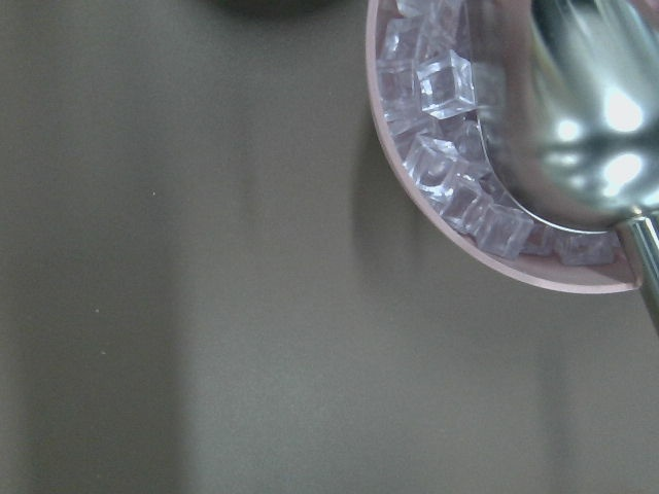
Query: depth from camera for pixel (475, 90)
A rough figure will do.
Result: roughly 23 centimetres
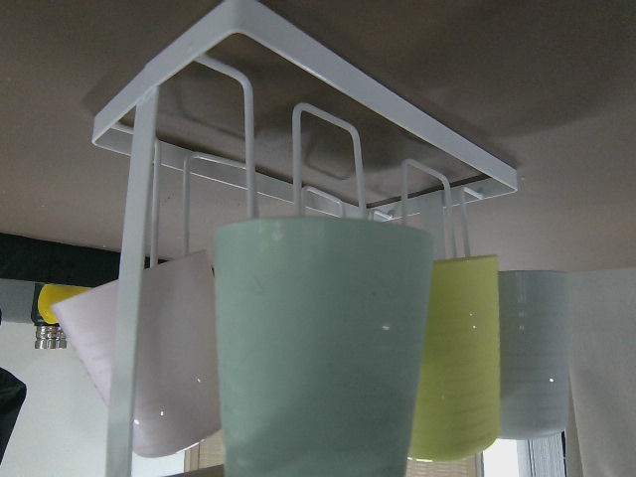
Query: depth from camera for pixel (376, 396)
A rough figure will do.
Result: roughly 13 centimetres
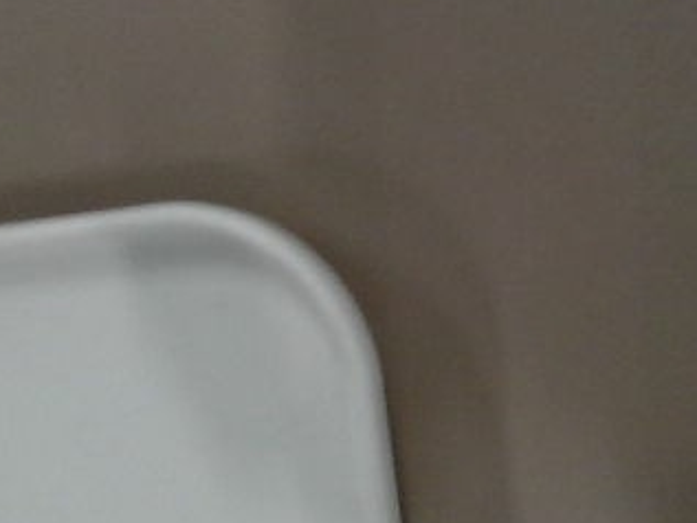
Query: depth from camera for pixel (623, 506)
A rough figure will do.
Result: roughly 16 centimetres
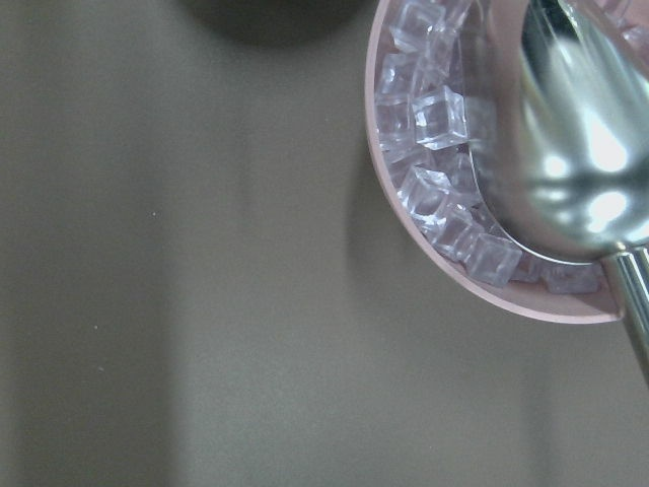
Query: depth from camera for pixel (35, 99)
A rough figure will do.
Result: roughly 27 centimetres
